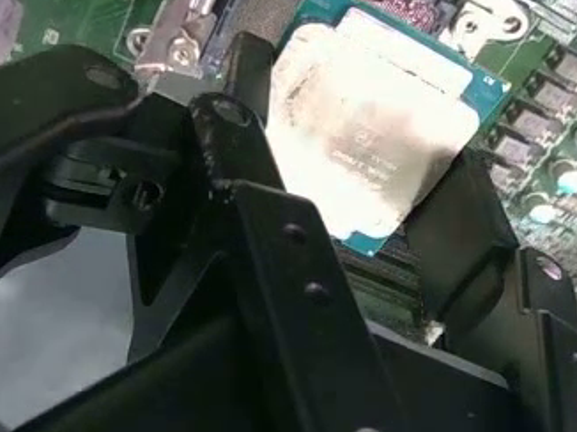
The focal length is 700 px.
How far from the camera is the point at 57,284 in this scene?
226mm

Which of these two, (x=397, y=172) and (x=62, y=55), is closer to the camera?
(x=62, y=55)

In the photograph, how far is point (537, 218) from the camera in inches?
9.14

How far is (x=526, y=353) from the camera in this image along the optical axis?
0.100m

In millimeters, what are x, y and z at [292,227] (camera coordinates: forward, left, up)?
(92, -1, -1)

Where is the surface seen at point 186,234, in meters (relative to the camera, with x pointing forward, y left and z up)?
(0.105, 0.015, -0.003)

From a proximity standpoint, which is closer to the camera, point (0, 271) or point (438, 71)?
point (0, 271)

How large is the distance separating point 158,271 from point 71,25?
12.7 cm

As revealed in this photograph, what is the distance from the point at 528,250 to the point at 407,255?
0.409ft

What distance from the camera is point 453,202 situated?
146mm

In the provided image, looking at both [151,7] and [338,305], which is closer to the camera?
[338,305]

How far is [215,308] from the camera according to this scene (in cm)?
9.4

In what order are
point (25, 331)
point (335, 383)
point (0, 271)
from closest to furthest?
point (335, 383)
point (0, 271)
point (25, 331)

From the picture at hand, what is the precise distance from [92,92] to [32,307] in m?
0.140

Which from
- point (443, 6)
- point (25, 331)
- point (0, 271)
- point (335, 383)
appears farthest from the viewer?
point (25, 331)

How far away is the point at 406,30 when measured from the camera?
0.452 feet

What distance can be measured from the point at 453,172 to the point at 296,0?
77 mm

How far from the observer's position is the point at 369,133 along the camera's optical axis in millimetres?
146

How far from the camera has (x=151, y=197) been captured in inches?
4.43

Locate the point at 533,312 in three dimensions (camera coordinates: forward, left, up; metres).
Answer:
(0.107, -0.037, -0.015)

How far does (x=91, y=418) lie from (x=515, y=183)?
0.637 feet

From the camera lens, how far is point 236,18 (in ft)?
0.655
